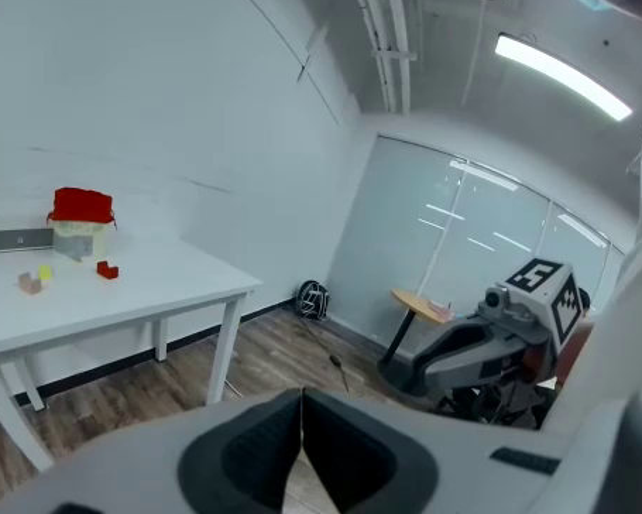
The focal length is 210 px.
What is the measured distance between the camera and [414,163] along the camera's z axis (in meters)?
2.35

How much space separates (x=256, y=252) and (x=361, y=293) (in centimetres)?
148.3

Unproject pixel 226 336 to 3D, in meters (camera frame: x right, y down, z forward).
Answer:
(-0.368, 0.307, 0.740)

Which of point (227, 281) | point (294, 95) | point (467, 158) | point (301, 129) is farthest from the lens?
point (467, 158)

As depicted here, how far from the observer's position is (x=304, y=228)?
88.26 inches

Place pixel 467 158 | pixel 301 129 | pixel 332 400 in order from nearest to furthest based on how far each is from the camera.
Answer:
pixel 332 400
pixel 301 129
pixel 467 158

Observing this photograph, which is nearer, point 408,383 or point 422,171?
point 408,383

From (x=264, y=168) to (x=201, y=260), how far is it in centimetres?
88.5

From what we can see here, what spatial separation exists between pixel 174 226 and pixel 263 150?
29.79 inches

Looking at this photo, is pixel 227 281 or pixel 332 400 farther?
pixel 227 281

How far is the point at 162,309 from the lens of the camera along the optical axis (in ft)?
1.30

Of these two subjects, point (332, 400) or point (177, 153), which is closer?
point (332, 400)

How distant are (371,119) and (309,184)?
133.1cm

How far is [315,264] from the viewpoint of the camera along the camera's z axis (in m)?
2.70

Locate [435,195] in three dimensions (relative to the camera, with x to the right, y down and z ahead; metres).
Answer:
(1.286, -0.711, 2.282)

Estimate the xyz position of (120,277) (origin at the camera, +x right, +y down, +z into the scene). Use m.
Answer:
(-0.517, 0.037, 0.415)

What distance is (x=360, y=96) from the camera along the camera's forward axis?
2280mm

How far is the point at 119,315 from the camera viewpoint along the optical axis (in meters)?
0.29

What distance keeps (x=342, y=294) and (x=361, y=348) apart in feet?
2.39

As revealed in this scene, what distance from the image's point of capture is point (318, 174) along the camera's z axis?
82.30 inches

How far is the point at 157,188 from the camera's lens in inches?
31.18

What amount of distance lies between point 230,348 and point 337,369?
3.924ft

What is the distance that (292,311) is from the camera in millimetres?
2460
